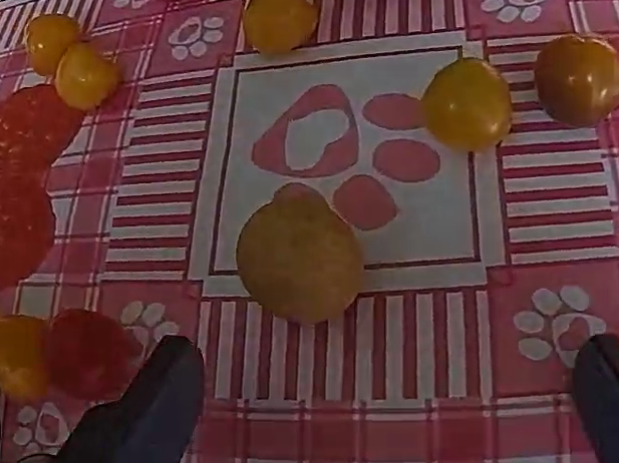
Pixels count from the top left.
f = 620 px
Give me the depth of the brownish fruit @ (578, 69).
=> 5.2 in
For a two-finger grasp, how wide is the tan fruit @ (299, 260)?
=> 1.1 in
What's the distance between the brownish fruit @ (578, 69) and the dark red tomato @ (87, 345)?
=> 5.0 in
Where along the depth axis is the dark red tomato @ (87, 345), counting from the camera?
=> 4.9 in
